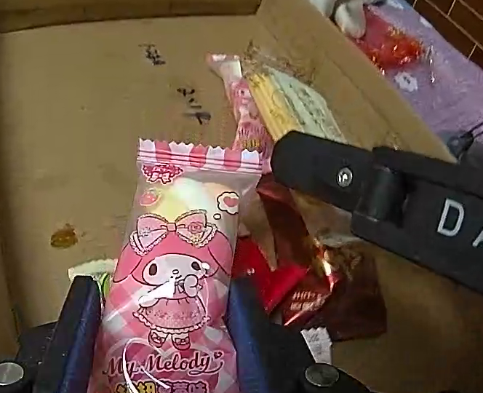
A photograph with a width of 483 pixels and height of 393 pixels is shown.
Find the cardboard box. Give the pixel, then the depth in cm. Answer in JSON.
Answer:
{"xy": [50, 78], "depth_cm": 21.7}

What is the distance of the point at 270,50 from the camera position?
289 mm

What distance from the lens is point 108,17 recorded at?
26.0cm

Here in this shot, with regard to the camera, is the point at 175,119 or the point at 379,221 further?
the point at 175,119

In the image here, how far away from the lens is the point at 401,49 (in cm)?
32.2

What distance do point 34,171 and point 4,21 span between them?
0.117 metres

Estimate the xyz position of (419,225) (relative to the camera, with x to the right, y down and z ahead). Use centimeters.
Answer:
(3.1, 0.5, 7.2)

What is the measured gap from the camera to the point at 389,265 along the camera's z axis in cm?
20.2

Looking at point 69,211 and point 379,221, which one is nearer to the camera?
point 379,221

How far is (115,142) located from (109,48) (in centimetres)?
7.8

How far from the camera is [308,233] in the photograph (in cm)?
16.9

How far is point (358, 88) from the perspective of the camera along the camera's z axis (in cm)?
24.9

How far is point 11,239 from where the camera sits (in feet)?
0.517

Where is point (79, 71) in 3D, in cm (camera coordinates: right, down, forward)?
(-8.7, -6.8, 22.5)

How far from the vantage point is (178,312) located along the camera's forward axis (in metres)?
0.110

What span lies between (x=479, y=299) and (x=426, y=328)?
0.117 ft

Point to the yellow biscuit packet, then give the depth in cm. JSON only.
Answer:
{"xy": [295, 107], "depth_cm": 17.1}

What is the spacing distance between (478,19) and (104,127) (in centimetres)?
89.4

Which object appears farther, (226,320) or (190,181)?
(190,181)
